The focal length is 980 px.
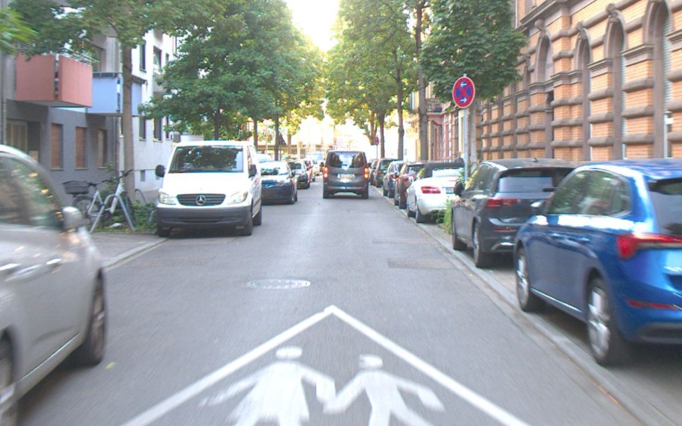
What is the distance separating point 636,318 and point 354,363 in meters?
2.05

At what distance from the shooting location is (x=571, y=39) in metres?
28.1

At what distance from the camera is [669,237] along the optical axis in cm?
665

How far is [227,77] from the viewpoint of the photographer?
33260 mm

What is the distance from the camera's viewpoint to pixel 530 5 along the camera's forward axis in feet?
115

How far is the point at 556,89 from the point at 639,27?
743cm

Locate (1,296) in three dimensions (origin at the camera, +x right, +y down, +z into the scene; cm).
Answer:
(-164, 38, 483)

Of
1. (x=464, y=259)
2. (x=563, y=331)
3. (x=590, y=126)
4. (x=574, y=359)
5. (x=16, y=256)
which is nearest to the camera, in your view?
(x=16, y=256)

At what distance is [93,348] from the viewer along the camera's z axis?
723 centimetres

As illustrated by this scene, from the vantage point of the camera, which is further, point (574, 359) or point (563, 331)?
point (563, 331)

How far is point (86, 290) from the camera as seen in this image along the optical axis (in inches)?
277

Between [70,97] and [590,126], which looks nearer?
[70,97]

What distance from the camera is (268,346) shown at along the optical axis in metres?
7.98

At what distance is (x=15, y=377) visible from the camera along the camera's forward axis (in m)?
5.03

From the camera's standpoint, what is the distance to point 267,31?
113 ft

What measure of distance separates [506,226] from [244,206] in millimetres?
7383

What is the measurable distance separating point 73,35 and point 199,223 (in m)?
4.84

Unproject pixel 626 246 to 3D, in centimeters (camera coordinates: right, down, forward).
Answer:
(203, 23, 693)

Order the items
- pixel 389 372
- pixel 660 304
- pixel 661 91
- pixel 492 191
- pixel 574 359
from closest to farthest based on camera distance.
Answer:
pixel 660 304, pixel 389 372, pixel 574 359, pixel 492 191, pixel 661 91

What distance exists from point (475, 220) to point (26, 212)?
883 cm

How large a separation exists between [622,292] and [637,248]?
31cm

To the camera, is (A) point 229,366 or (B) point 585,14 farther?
(B) point 585,14

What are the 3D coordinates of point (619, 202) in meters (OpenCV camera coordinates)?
(2.11, -0.08, 7.40)
